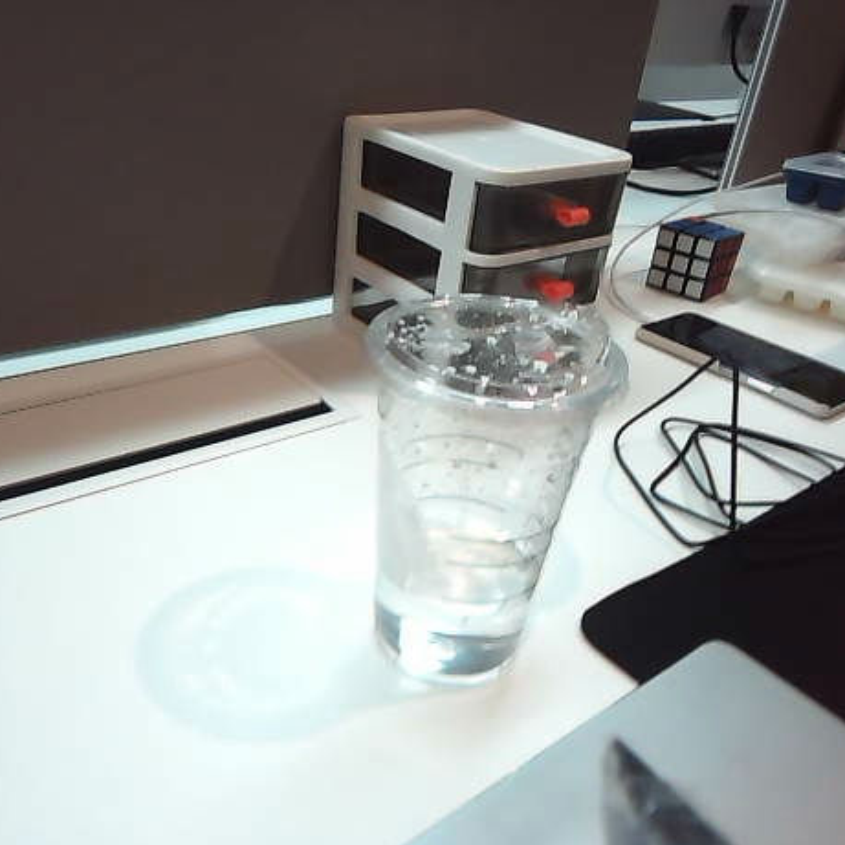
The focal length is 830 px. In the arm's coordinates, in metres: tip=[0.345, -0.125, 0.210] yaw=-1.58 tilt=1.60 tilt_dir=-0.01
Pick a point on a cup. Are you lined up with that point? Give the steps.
Cup: at (495, 384)
Going straight down, the gripper lands: below the picture
Error right in the picture ≈ 0.055 m
Error up in the picture ≈ 0.188 m
Picture right, in the arm's axes = (cos(yaw), sin(yaw)) = (cos(-1.58), sin(-1.58)) = (-0.009, -1.000)
Picture up, in the arm's axes = (-sin(yaw), cos(yaw)) = (1.000, -0.009)
Move = error right × picture right + error up × picture up = 0.055 × (-0.009, -1.000) + 0.188 × (1.000, -0.009) = (0.188, -0.057) m
Target = tip + move = (0.345, -0.125) + (0.188, -0.057) = (0.533, -0.182) m
Length of the move = √(0.188² + (-0.057)²) = 0.196 m
Lined up (within 0.02 m)? 0.196 ≥ 0.02, so no
